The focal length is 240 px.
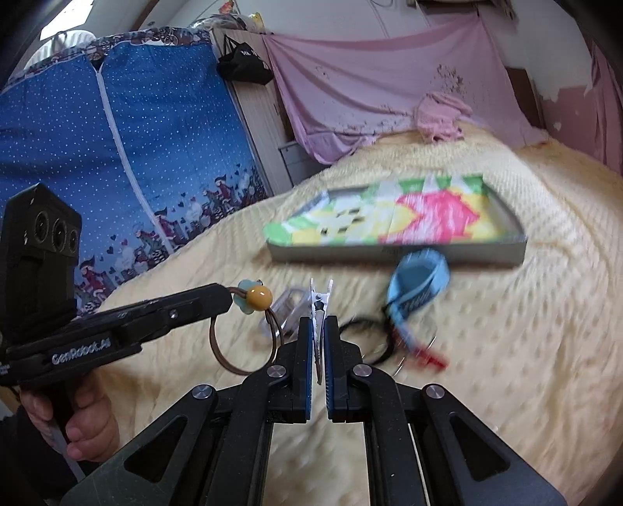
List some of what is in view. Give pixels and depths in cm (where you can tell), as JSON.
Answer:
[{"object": "beaded hair tie", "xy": [259, 298]}, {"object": "tray", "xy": [389, 253], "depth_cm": 25.6}, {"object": "white clip", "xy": [320, 298]}]

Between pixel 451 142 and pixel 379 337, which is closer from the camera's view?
pixel 379 337

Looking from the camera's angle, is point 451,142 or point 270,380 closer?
point 270,380

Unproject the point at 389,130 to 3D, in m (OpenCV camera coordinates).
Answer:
(0.432, -0.747, 1.164)

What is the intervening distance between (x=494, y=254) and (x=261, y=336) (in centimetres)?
26.7

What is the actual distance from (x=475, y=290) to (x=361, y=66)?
174.8cm

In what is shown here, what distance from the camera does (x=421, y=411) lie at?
61 millimetres

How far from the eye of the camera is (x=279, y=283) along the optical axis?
30.3 centimetres

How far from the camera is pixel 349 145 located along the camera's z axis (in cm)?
129.6

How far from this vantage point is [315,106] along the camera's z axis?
1377mm

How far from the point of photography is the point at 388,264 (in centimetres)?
26.6

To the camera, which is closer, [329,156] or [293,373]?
[293,373]

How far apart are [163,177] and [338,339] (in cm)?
105.4

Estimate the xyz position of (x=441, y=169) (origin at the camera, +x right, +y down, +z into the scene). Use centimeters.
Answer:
(35.5, -25.8, 55.9)

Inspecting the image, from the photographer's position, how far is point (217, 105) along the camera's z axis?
101.0cm

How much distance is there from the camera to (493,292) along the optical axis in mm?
181

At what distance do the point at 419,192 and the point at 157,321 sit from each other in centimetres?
45.8

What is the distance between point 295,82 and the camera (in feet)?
4.52
